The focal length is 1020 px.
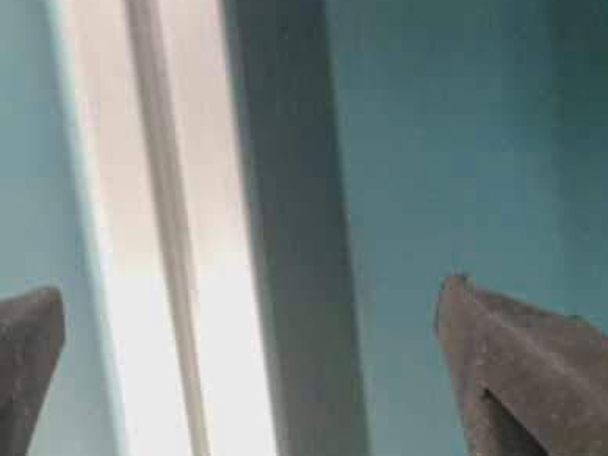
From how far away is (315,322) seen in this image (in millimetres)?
266

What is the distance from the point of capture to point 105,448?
0.269 meters

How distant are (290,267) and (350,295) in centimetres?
1.7

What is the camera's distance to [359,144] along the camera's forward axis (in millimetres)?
261

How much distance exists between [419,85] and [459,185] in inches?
1.08

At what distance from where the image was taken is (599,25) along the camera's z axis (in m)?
0.260

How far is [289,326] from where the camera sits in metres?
0.266

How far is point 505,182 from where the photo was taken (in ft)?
0.867

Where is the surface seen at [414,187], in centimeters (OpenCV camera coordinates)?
(2.8, -1.0, 26.3)

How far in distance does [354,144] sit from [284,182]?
0.020m

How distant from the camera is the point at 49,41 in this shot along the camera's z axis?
0.838ft

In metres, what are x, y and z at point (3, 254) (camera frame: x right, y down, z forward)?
(-0.079, 0.007, 0.263)

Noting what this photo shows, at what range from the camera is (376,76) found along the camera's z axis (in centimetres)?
26.0

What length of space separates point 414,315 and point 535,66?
6.9 centimetres

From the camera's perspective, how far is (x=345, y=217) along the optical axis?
264mm

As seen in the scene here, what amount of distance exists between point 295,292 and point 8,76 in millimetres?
92

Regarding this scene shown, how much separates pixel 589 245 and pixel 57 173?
0.138 meters

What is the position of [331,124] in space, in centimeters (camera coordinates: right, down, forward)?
(0.7, -2.6, 26.1)
